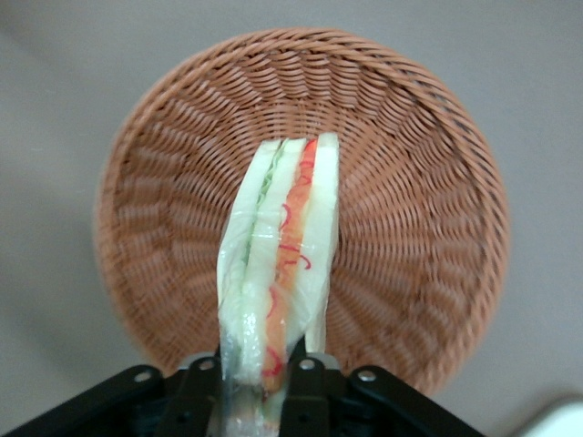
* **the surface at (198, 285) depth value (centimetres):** 30.4
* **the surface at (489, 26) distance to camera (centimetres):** 26.4
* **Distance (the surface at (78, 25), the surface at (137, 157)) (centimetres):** 13.6
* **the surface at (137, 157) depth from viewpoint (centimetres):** 26.2
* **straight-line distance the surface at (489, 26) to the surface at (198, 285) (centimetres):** 30.9
